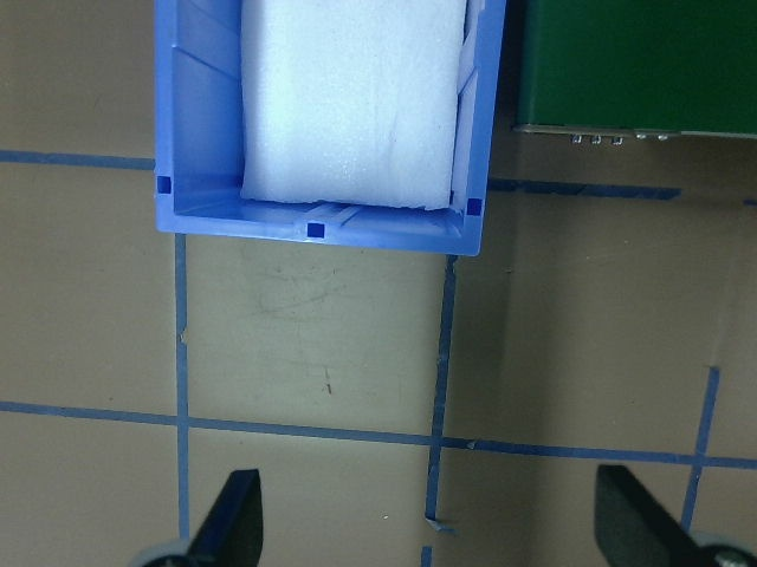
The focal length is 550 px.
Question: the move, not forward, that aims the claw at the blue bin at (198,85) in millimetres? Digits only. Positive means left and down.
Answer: 133, -164

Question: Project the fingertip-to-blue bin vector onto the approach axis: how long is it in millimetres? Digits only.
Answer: 214

